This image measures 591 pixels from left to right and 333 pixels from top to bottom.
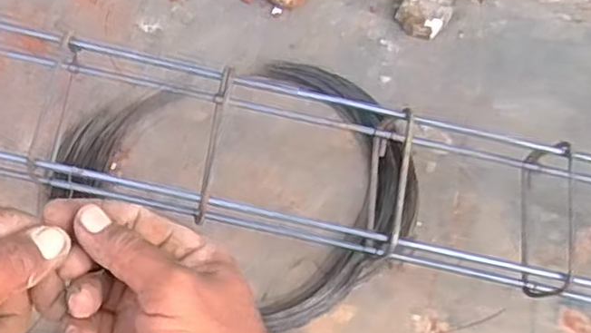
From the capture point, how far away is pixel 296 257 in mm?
802

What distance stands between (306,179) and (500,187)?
236 millimetres

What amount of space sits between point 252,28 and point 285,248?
1.006 feet

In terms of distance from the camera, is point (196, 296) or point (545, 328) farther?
point (545, 328)

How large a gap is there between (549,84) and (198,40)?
18.10 inches

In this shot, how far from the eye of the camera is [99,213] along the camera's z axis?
0.338m

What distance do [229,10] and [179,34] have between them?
3.06 inches

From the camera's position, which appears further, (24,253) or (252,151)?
(252,151)

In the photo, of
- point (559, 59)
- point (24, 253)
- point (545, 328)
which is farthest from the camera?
point (559, 59)

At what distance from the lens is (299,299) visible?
784mm

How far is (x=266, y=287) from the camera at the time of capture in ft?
2.581

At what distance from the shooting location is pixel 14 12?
87.6 cm

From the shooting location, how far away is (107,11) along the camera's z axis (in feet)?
2.918

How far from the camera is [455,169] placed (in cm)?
88.8

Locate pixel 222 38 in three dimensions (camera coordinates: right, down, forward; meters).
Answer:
(-0.100, -0.171, 0.906)

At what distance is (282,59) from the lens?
0.913 m

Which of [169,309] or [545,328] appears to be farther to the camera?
[545,328]

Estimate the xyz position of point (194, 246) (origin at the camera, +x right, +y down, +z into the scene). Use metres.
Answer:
(-0.053, 0.042, 0.349)

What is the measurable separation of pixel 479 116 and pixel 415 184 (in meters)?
0.135

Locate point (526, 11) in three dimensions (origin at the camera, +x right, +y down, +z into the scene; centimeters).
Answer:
(30.4, -20.9, 99.4)

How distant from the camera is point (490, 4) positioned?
992 mm

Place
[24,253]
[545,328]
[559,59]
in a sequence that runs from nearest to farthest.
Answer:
[24,253] → [545,328] → [559,59]

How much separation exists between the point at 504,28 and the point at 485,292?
36.8cm
